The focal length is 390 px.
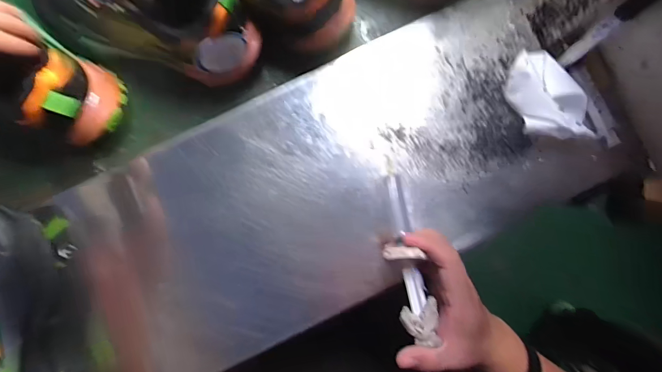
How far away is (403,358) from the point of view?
0.304 metres

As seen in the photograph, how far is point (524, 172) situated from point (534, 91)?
84mm

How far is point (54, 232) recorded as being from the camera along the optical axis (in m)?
0.415

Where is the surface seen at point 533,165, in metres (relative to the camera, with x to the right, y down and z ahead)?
(0.214, -0.022, 0.414)

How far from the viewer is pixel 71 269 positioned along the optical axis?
41.6 cm

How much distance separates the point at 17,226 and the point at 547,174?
527 millimetres

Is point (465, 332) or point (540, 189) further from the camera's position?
point (540, 189)

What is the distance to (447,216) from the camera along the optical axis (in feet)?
1.368

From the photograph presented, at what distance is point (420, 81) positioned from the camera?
467mm

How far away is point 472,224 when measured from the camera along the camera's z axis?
1.387 feet

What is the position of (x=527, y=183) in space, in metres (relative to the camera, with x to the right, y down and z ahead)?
(0.206, -0.003, 0.412)

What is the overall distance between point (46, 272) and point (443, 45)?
469 mm

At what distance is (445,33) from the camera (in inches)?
16.96

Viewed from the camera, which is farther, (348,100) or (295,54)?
(348,100)

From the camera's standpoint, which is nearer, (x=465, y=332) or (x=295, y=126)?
(x=465, y=332)

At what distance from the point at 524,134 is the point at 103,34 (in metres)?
0.444

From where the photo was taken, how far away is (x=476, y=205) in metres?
0.413

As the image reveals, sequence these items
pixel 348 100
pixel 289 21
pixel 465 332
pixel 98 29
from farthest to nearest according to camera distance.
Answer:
pixel 348 100
pixel 98 29
pixel 289 21
pixel 465 332

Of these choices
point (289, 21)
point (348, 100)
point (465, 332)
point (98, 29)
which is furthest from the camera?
point (348, 100)

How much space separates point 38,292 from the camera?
36.9cm

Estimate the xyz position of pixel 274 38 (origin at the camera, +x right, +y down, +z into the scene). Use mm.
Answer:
(-61, -159, 421)

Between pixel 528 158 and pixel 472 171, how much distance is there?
6.2 cm

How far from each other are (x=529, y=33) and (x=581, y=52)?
0.060 m
